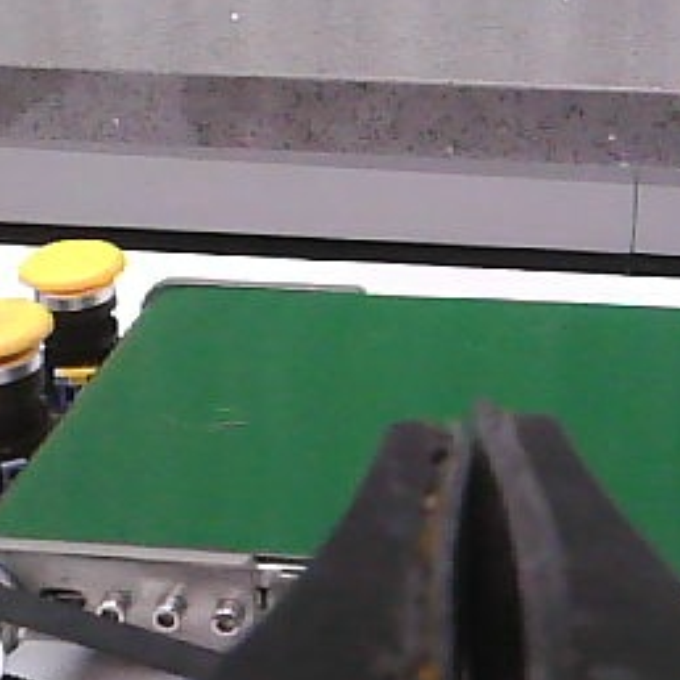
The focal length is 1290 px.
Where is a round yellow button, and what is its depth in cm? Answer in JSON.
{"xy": [67, 267], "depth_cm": 47.8}
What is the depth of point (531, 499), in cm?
9.8
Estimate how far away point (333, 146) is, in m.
0.631
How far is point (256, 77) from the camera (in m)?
0.621
